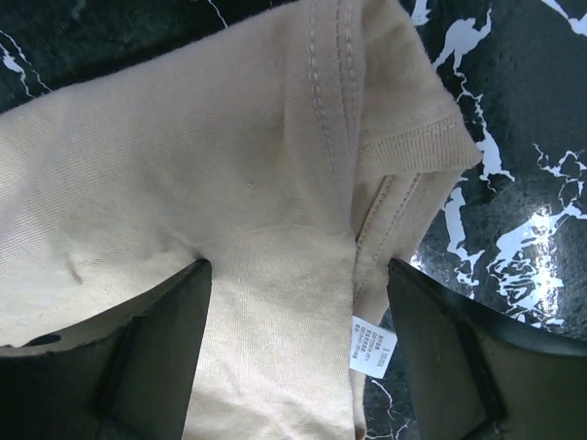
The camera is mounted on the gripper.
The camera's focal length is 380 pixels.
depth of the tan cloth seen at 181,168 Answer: ~12.5 centimeters
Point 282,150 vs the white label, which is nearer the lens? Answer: point 282,150
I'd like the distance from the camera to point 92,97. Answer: ~11.3 centimeters
